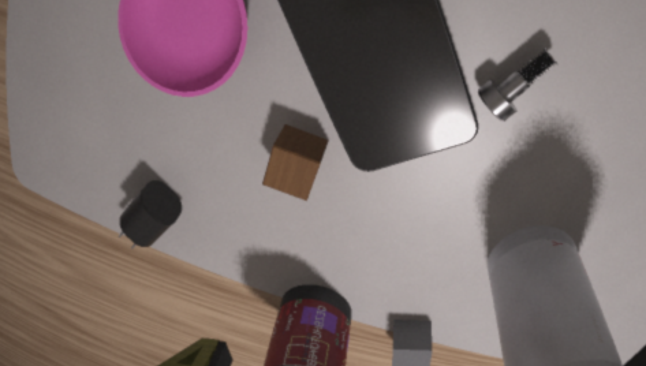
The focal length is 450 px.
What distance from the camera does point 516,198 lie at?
0.268 meters

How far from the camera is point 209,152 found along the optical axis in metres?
0.289

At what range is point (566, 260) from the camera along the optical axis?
246 mm

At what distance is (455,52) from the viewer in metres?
0.220

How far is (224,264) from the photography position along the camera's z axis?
343 mm

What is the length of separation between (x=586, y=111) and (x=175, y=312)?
1.214 ft

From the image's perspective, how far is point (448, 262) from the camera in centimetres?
30.6

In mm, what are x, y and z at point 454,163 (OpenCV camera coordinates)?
(78, -12, 262)

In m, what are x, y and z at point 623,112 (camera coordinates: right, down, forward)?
(0.175, -0.042, 0.222)

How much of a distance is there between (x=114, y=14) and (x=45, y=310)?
374mm

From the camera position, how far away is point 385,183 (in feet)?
0.914

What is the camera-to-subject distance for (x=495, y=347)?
351 millimetres
